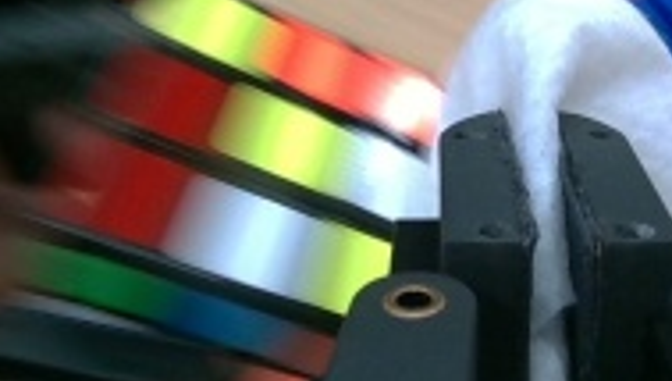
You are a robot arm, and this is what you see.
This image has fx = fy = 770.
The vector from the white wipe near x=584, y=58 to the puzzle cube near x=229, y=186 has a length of 3.0 inches.
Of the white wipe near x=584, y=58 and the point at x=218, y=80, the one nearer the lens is the white wipe near x=584, y=58.
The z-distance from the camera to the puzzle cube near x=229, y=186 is 6.1 inches.
